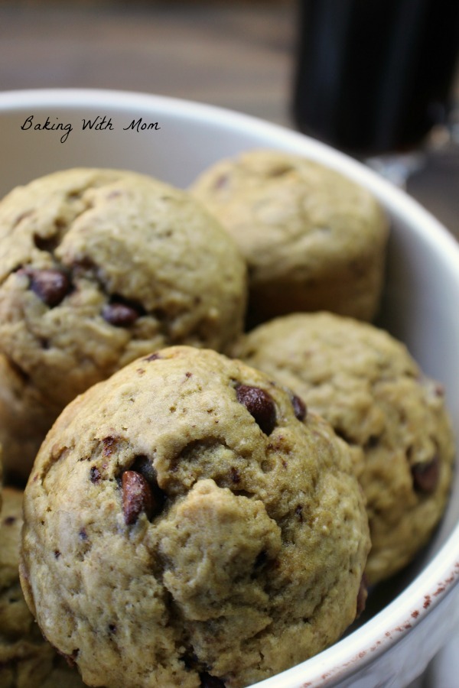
Input: If you measured straight from the chocolate chip near (151, 481) to the melted chocolate chip near (258, 406) with a ruler, what would you get? Roughly is fine.
Output: 28 mm
Input: If you measured straight from the muffin near (299, 233) to the chocolate chip muffin near (369, 420) with a ruler, what would you get? Roughly is fine.
Output: 62 mm
Input: If you measured straight from the surface at (207, 504) to the surface at (454, 475) with a ruler, what would you get? Roughly is fine.
Output: 100 mm
